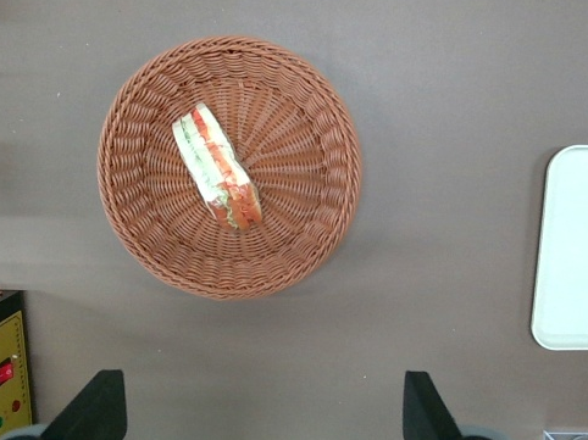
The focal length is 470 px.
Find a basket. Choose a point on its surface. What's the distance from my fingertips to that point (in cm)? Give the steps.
Where the fingertips would meet: pixel (268, 378), depth ≈ 16.3 cm
Basket: pixel (284, 120), depth ≈ 55.6 cm
Forward = object depth − fingertip depth = 55.6 − 16.3 = 39.3 cm
Right of the fingertips ≈ -1.0 cm
Down from the fingertips ≈ -17.8 cm
Total distance = √(forward² + right² + down²) = √(39.3² + (-1.0)² + (-17.8)²) = 43.2 cm
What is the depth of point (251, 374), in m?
0.63
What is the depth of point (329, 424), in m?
0.65
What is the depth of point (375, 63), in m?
0.56
